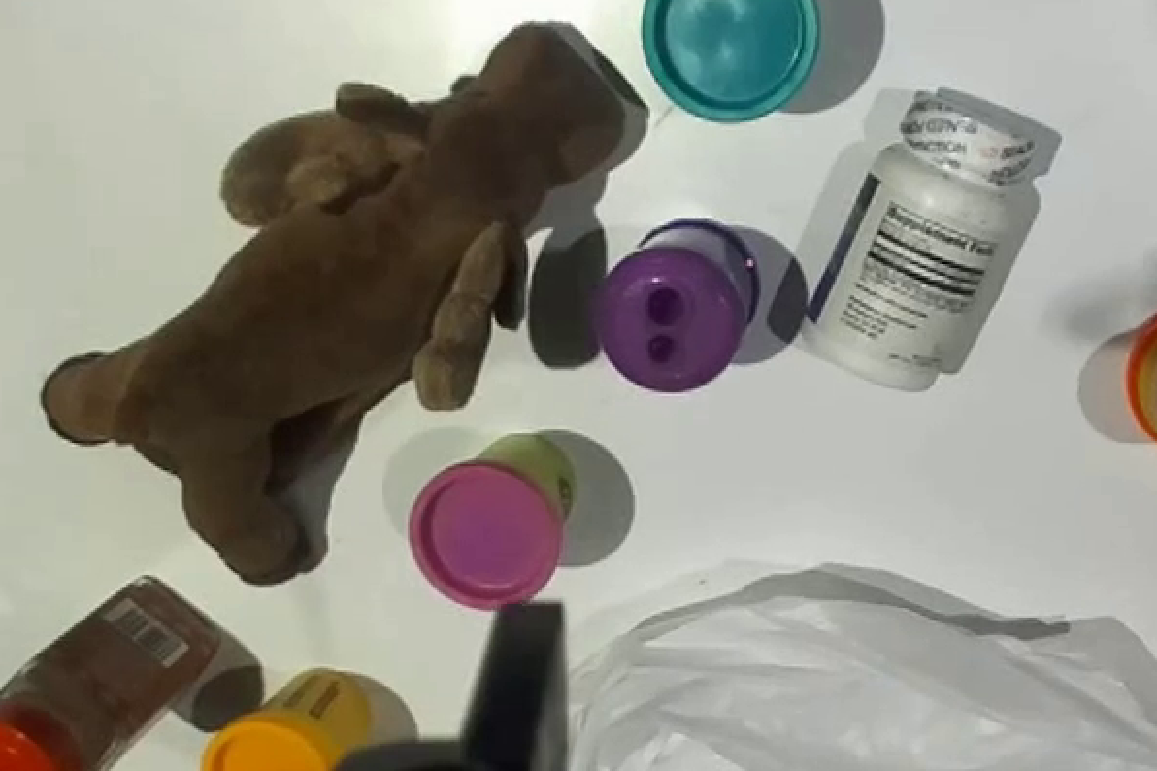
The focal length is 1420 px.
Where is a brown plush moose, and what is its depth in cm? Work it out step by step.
Position in the image: (311, 294)
Edge pixels: (178, 482), (564, 25)
Apparent size = √((564 − 178)² + (482 − 25)²) = 598 px
True size ≈ 19.0 cm
Depth = focal length × true size / apparent size = 1420 × 19.0 / 598 = 45.1 cm
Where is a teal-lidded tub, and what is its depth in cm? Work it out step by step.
Position in the image: (730, 26)
Edge pixels: (641, 29), (820, 29)
Apparent size = 820 − 641 = 179 px
True size ≈ 5.0 cm
Depth = focal length × true size / apparent size = 1420 × 5.0 / 179 = 39.7 cm
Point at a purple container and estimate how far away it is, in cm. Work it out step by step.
Position in the image: (674, 313)
Edge pixels: (630, 255), (733, 358)
Apparent size = √((733 − 630)² + (358 − 255)²) = 146 px
True size ≈ 4.3 cm
Depth = focal length × true size / apparent size = 1420 × 4.3 / 146 = 41.8 cm
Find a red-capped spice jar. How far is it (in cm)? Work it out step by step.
Position in the image: (84, 702)
Edge pixels: (30, 659), (119, 753)
Apparent size = √((119 − 30)² + (753 − 659)²) = 129 px
True size ≈ 4.3 cm
Depth = focal length × true size / apparent size = 1420 × 4.3 / 129 = 47.3 cm
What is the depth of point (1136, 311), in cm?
46.1
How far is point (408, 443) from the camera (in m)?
0.52
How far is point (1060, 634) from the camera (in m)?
0.50
